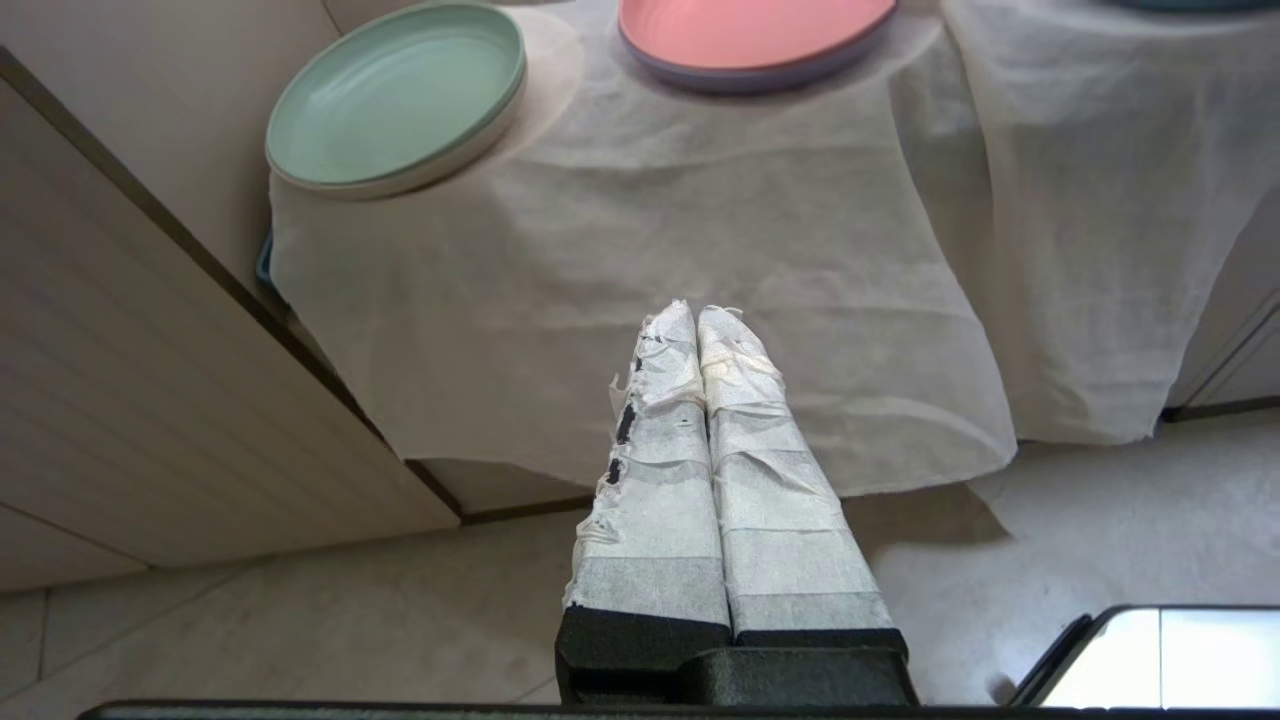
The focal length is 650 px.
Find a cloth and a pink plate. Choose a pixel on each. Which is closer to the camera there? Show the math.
Cloth: pixel (788, 206), depth ≈ 42.3 cm
Pink plate: pixel (700, 33), depth ≈ 46.8 cm
Depths: 42.3 < 46.8
Closer: cloth
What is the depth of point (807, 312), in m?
0.428
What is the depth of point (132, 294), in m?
0.447
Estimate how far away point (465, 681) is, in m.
0.734
